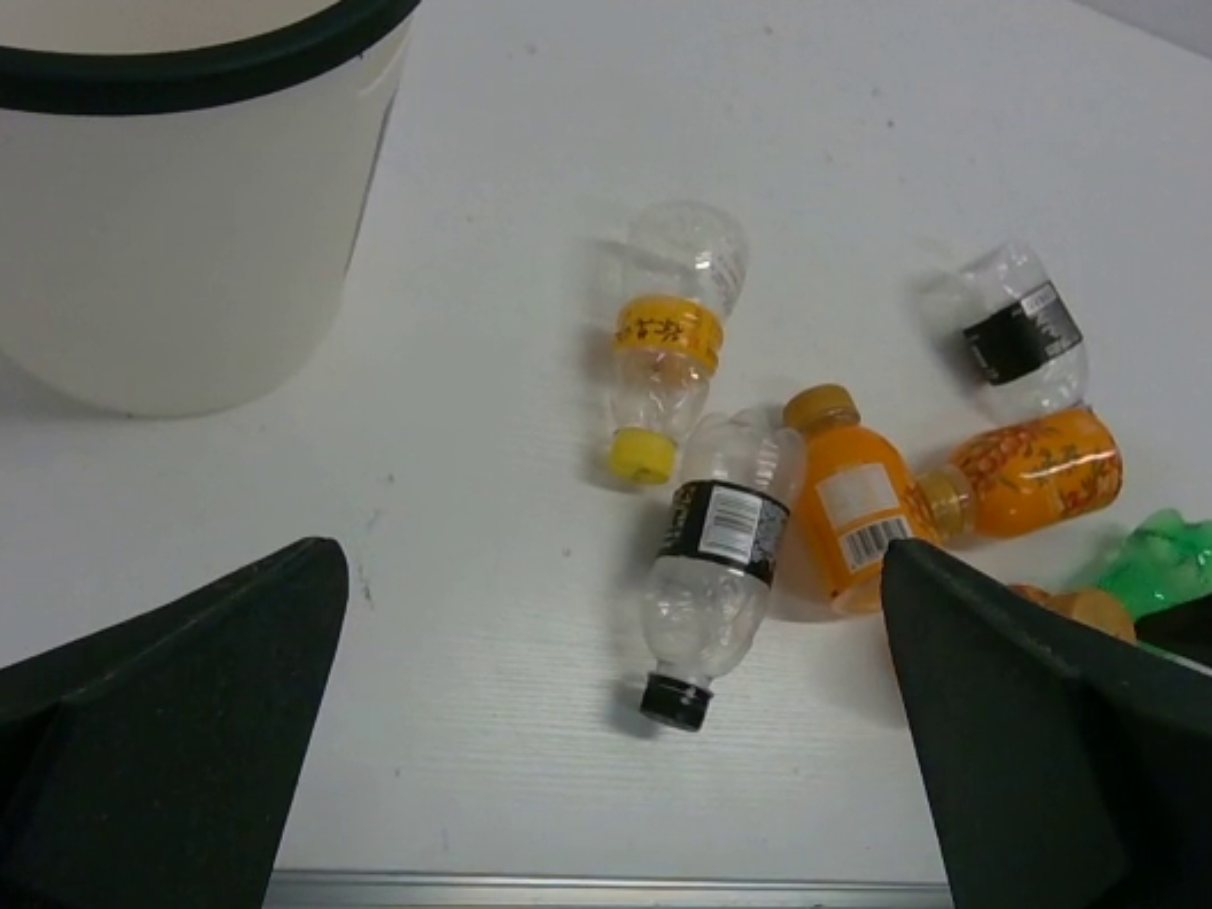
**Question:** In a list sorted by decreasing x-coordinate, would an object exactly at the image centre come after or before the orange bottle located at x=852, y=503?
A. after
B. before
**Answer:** A. after

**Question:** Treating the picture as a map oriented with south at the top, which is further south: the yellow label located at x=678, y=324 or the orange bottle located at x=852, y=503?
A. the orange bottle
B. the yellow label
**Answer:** B. the yellow label

